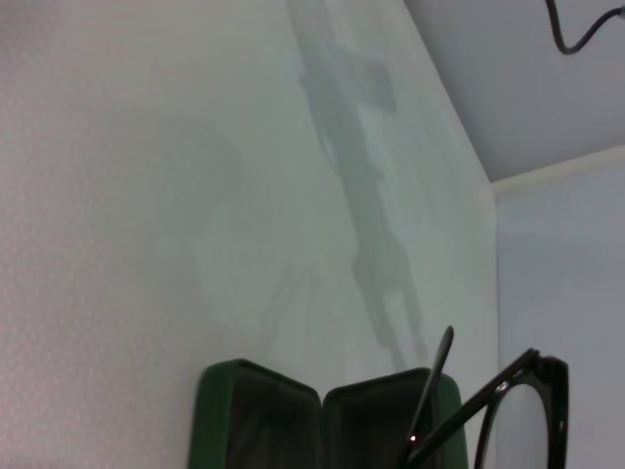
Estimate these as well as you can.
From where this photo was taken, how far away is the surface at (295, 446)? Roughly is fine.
Roughly 0.21 m
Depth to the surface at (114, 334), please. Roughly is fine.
Roughly 0.17 m
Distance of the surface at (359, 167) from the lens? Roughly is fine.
Roughly 0.34 m
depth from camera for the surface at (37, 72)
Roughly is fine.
Roughly 0.16 m
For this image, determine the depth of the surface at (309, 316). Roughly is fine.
Roughly 0.26 m
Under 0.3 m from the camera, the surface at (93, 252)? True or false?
True
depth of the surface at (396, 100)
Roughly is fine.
Roughly 0.43 m
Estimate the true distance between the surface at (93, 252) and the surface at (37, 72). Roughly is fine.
Roughly 0.05 m
